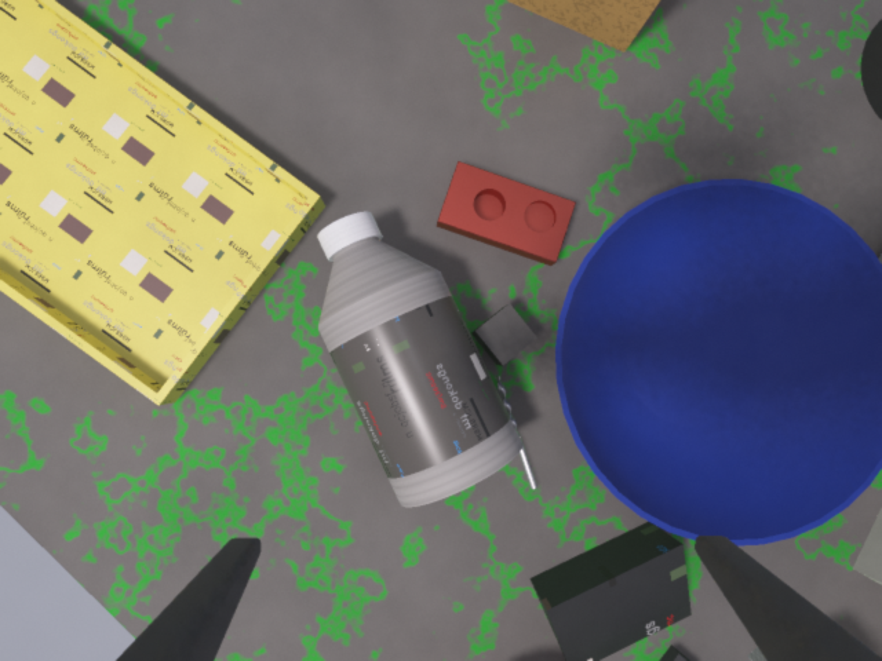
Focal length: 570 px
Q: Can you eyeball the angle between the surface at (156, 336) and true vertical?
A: Approx. 90 degrees.
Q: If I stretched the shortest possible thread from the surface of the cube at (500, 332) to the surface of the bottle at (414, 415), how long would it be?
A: Approx. 0.6 centimeters.
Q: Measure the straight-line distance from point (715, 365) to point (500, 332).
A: Approx. 13.0 centimeters.
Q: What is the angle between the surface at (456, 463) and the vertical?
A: Approx. 89 degrees.
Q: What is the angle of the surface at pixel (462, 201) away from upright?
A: Approx. 90 degrees.
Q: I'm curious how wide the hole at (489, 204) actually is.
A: Approx. 1.8 centimeters.
